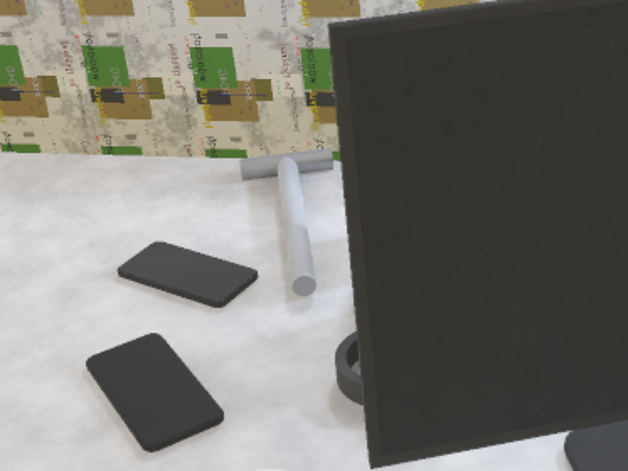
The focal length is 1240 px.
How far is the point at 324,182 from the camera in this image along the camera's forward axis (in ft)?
4.846

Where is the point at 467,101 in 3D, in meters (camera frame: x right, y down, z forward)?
(0.097, -0.085, 0.778)

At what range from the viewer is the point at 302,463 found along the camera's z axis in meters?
1.060

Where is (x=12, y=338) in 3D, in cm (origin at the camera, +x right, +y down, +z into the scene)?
(-29.8, 10.2, 126.1)

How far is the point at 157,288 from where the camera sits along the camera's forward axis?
1.310 meters

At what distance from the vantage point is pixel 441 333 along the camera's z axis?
34.13 inches

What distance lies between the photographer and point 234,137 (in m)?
1.691

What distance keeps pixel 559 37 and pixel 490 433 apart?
31.2cm

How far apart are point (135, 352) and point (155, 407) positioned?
9.1 centimetres

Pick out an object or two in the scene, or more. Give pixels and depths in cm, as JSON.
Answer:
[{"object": "hammer", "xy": [292, 206], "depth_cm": 138.4}, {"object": "phone", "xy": [154, 392], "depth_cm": 115.0}]

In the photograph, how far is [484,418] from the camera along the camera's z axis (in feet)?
2.990

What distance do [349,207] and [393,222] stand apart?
32 mm

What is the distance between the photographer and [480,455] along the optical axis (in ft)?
3.430

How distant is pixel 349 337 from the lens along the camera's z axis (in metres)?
1.166
